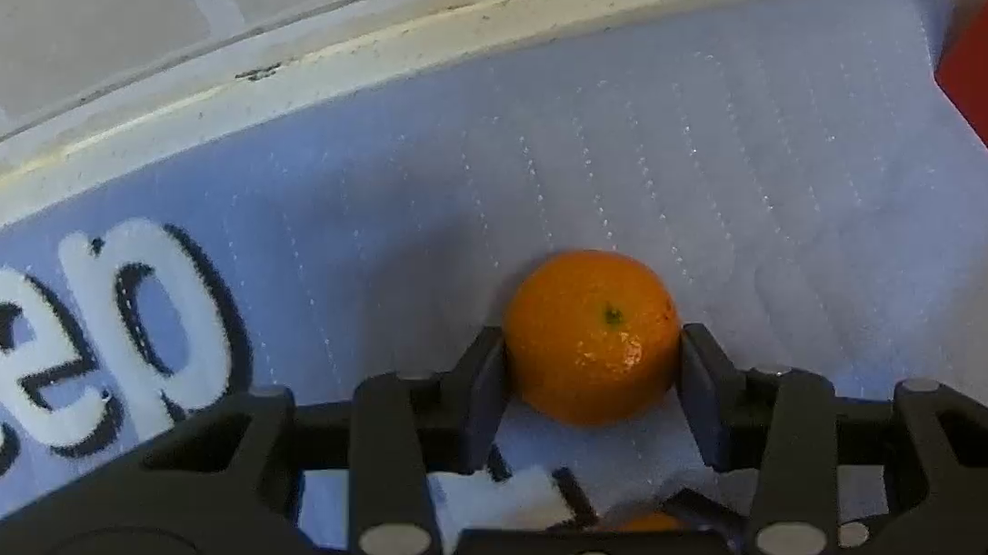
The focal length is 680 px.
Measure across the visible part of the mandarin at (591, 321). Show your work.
True size ≈ 4.0 cm
Edges: (591, 250), (591, 426)
Apparent size = 426 − 250 = 176 px
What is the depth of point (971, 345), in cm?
17.6
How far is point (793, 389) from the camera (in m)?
0.094
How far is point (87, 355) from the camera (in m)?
0.132
